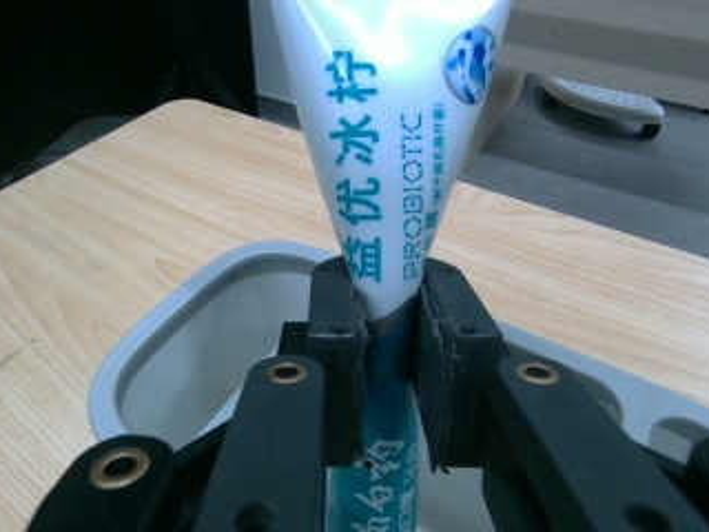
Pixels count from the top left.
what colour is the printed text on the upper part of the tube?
The text on the upper part of the tube is teal.

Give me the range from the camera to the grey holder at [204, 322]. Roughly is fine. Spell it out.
fourteen centimetres

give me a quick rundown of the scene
A black two-jaw gripper is squeezing the middle of a white and teal tube marked PROBIOTIC. Below it is a grey plastic container on a light wood-look table. The floor behind is grey, with part of a chair or stand base visible.

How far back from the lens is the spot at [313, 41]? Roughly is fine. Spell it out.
seven centimetres

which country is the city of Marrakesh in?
Marrakesh is in Morocco.

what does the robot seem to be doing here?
Gripping a toothpaste tube over a container

